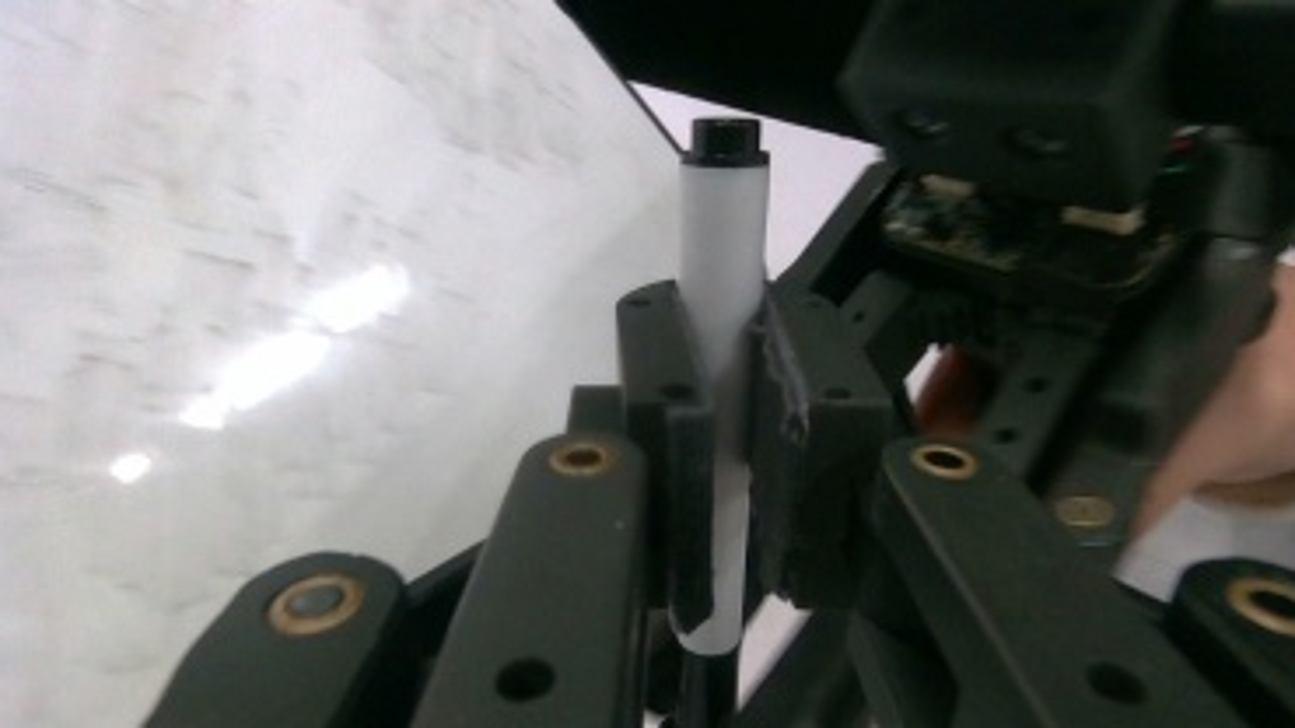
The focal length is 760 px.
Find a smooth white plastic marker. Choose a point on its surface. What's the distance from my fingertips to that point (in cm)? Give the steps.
Where the fingertips would meet: pixel (702, 387), depth ≈ 10.8 cm
Smooth white plastic marker: pixel (722, 173), depth ≈ 9.8 cm
Forward = object depth − fingertip depth = 9.8 − 10.8 = -1.0 cm
Right of the fingertips ≈ 0.2 cm
Down from the fingertips ≈ -2.7 cm
Straight-line distance = √(forward² + right² + down²) = √((-1.0)² + 0.2² + (-2.7)²) = 2.9 cm
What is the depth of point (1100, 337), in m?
0.121
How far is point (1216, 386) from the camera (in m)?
0.123
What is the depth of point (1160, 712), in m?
0.050
